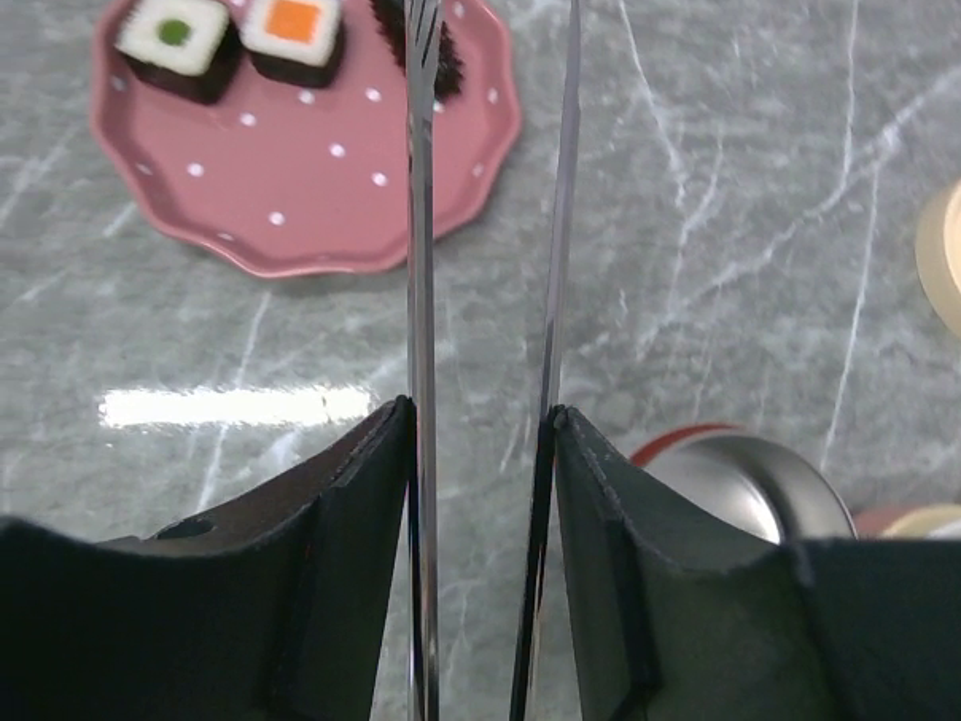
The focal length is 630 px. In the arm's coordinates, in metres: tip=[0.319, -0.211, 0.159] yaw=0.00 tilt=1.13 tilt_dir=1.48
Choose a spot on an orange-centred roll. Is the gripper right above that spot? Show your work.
Orange-centred roll: at (293, 27)
Spot straight below the gripper: (433, 455)
Offset right in the picture: about -0.076 m
Offset up in the picture: about 0.191 m
Picture right, in the arm's axes = (cos(yaw), sin(yaw)) = (cos(0.00), sin(0.00)) = (1.000, 0.000)
Picture up, in the arm's axes = (-sin(yaw), cos(yaw)) = (0.000, 1.000)
Move = offset right * picture right + offset up * picture up = -0.076 * (1.000, 0.000) + 0.191 * (0.000, 1.000) = (-0.076, 0.191) m
Goal = tip + move = (0.319, -0.211) + (-0.076, 0.191) = (0.243, -0.020) m
Length of the move = sqrt((-0.076)^2 + 0.191^2) = 0.206 m
Lined up (within 0.02 m)? 0.206 >= 0.02, so no
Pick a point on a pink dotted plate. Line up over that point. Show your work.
Pink dotted plate: at (319, 180)
Spot straight below the gripper: (433, 455)
Offset right in the picture: about -0.061 m
Offset up in the picture: about 0.127 m
Picture right, in the arm's axes = (cos(yaw), sin(yaw)) = (cos(0.00), sin(0.00)) = (1.000, 0.000)
Picture up, in the arm's axes = (-sin(yaw), cos(yaw)) = (0.000, 1.000)
Move = offset right * picture right + offset up * picture up = -0.061 * (1.000, 0.000) + 0.127 * (0.000, 1.000) = (-0.061, 0.127) m
Goal = tip + move = (0.319, -0.211) + (-0.061, 0.127) = (0.258, -0.084) m
Length of the move = sqrt((-0.061)^2 + 0.127^2) = 0.141 m
Lined up already (within 0.02 m)? 0.141 >= 0.02, so no
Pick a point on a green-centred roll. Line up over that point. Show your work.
Green-centred roll: at (175, 34)
Spot straight below the gripper: (433, 455)
Offset right in the picture: about -0.126 m
Offset up in the picture: about 0.181 m
Picture right, in the arm's axes = (cos(yaw), sin(yaw)) = (cos(0.00), sin(0.00)) = (1.000, 0.000)
Picture up, in the arm's axes = (-sin(yaw), cos(yaw)) = (0.000, 1.000)
Move = offset right * picture right + offset up * picture up = -0.126 * (1.000, 0.000) + 0.181 * (0.000, 1.000) = (-0.126, 0.181) m
Goal = tip + move = (0.319, -0.211) + (-0.126, 0.181) = (0.193, -0.030) m
Length of the move = sqrt((-0.126)^2 + 0.181^2) = 0.221 m
Lined up already (within 0.02 m)? 0.221 >= 0.02, so no
